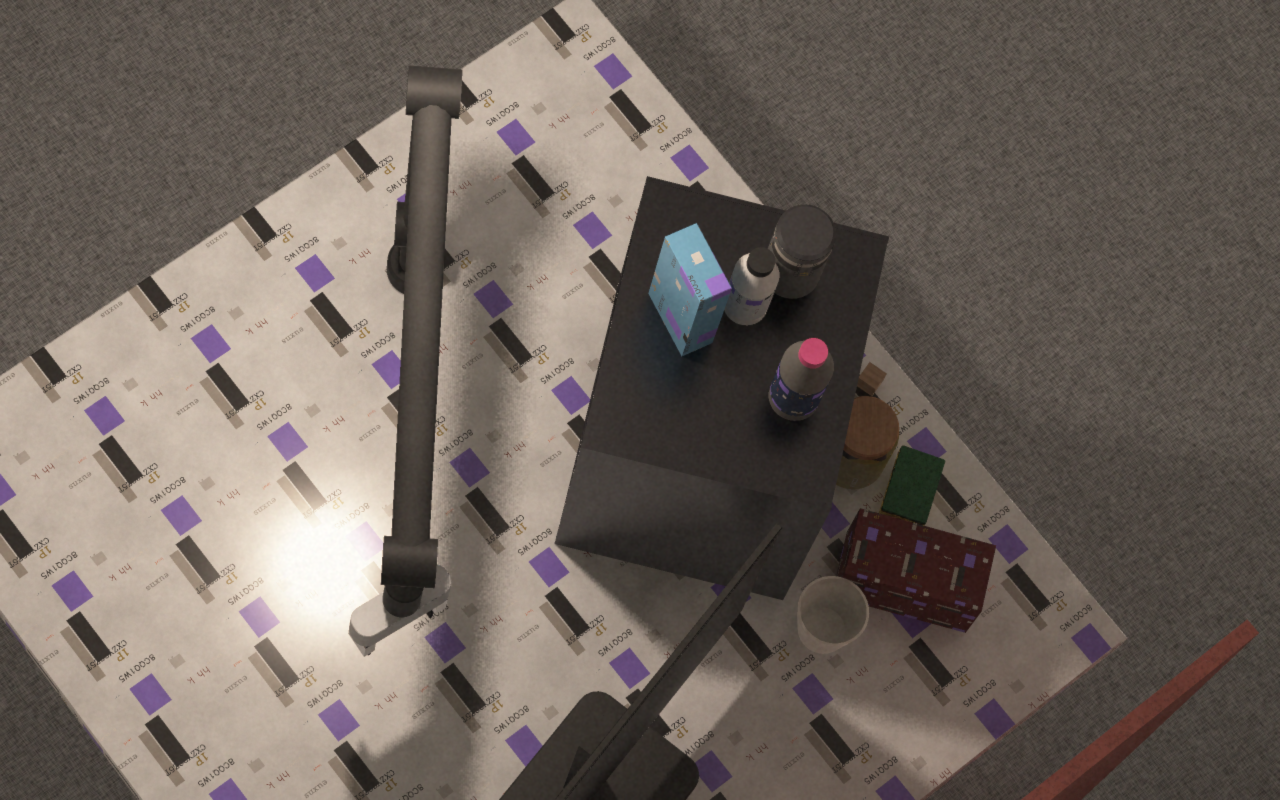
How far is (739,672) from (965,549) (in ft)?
1.00

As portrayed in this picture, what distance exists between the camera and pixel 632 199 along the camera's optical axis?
4.01 metres

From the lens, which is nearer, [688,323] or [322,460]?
[688,323]

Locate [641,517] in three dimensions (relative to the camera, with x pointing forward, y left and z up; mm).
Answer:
(3682, -2, -135)

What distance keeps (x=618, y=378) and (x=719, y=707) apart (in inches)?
18.88

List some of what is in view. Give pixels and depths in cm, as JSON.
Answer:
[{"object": "box", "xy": [917, 569], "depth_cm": 378.0}, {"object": "bottle", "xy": [752, 286], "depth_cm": 348.4}]

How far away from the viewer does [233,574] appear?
3790 millimetres

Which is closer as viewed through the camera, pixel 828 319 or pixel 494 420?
pixel 828 319

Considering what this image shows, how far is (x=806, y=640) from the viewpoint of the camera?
12.453 feet

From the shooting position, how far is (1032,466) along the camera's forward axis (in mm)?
4593

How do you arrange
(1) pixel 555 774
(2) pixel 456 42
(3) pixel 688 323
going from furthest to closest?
(2) pixel 456 42
(1) pixel 555 774
(3) pixel 688 323

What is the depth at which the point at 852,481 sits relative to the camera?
12.709 feet

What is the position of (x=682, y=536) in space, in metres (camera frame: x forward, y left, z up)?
(3.713, -0.049, -0.158)

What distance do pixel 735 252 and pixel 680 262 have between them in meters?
0.20

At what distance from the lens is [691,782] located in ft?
12.31

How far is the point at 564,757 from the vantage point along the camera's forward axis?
3748mm

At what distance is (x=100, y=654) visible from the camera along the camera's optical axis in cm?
374.1

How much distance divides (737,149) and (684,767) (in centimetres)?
124.6
